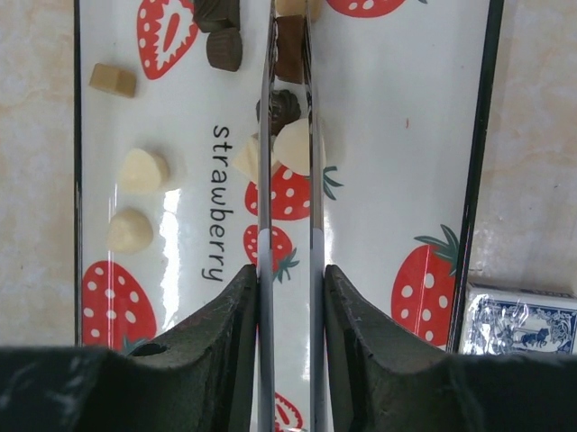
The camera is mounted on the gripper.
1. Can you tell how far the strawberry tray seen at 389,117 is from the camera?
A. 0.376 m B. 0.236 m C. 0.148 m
B. 0.236 m
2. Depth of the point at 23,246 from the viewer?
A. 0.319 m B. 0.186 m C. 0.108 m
A. 0.319 m
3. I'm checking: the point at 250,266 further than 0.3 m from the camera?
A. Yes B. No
B. No
